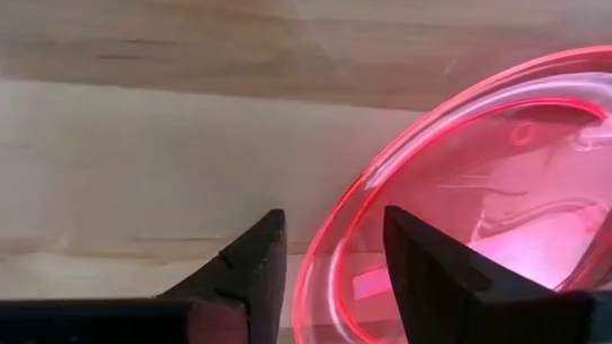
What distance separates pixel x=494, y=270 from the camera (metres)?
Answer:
Roughly 0.068 metres
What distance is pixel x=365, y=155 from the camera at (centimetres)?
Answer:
Roughly 10.6 centimetres
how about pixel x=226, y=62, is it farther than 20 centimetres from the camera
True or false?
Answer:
False
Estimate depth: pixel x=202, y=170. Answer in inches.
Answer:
Roughly 3.9 inches
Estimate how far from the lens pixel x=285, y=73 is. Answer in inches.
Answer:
Roughly 3.5 inches
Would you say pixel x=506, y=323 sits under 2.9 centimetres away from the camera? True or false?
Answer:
False
